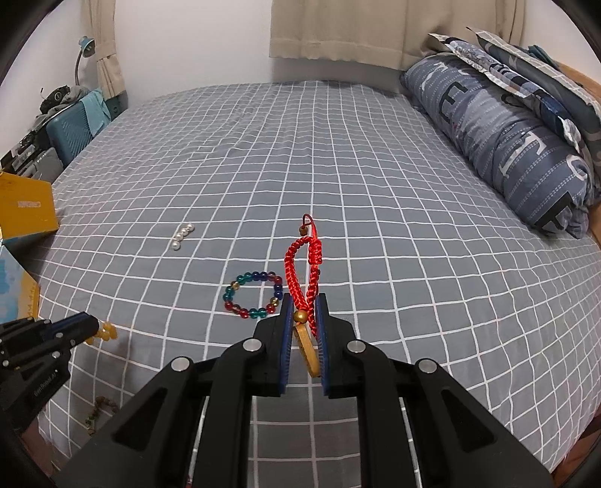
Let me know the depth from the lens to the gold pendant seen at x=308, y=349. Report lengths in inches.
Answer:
4.2 in
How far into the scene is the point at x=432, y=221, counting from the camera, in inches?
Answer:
13.7 in
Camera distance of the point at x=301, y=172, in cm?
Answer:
44.0 cm
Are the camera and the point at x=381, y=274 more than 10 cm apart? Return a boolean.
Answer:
true
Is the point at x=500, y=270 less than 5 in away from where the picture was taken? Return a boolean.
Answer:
false
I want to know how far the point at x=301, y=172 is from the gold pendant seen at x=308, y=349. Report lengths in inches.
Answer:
15.2 in
